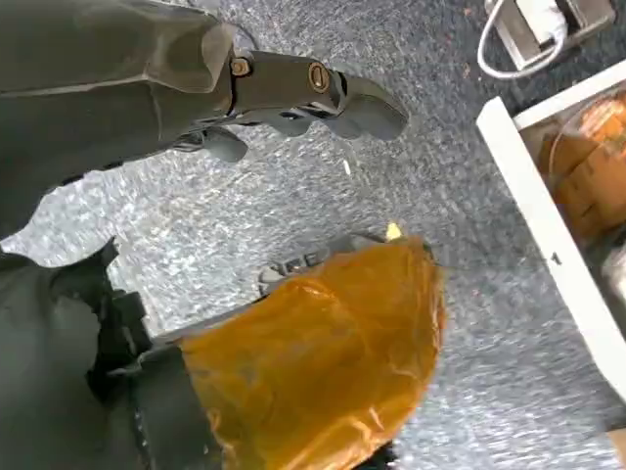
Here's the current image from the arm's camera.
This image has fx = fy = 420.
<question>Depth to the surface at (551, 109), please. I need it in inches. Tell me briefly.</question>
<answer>Close to 19.0 in.</answer>
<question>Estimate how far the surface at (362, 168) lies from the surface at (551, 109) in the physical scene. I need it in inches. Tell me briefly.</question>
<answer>10.9 in</answer>
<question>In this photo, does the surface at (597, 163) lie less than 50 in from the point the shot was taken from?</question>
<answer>Yep.</answer>
